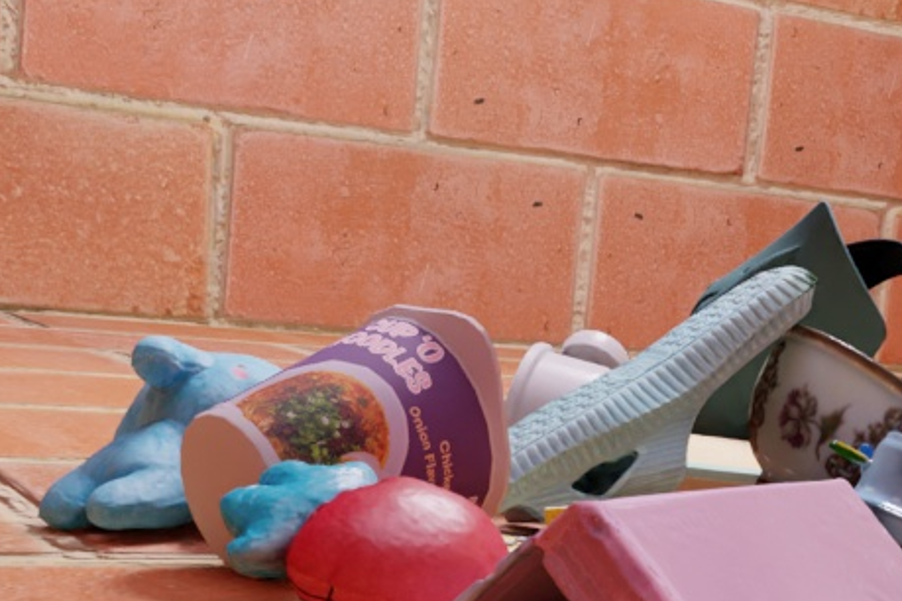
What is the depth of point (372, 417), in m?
0.809
